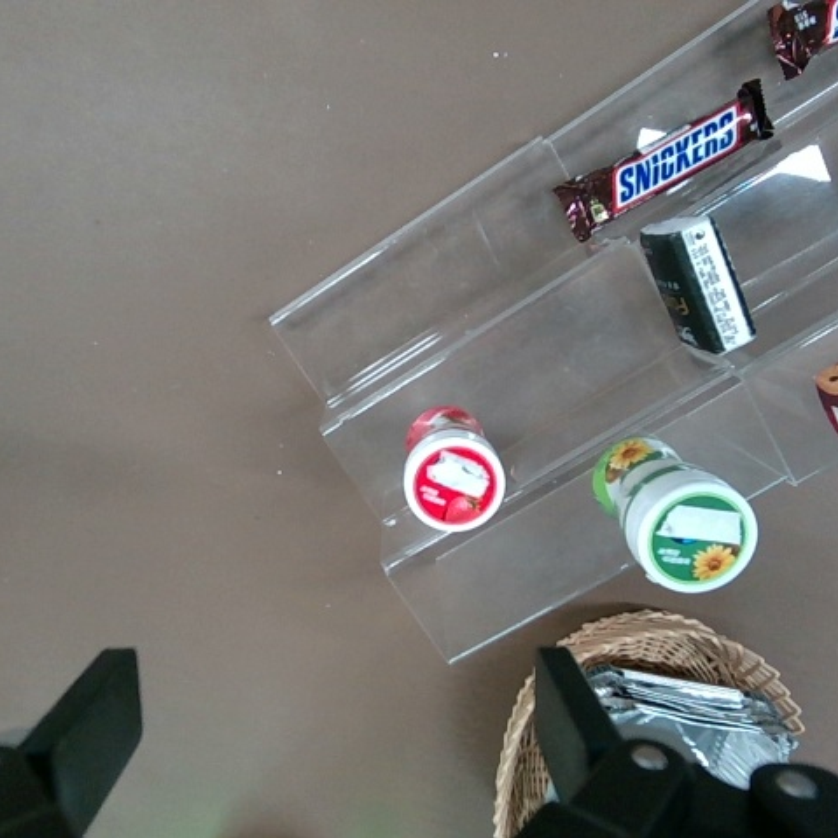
Where should a robot be, left or right of the small white-lidded green gum bottle at (684, 522), to push it away from the side edge of the picture it's nearest? Answer: right
True or false: from the camera, it is false that the small white-lidded green gum bottle at (684, 522) is right of the like-sized red gum bottle at (453, 473)? Answer: false
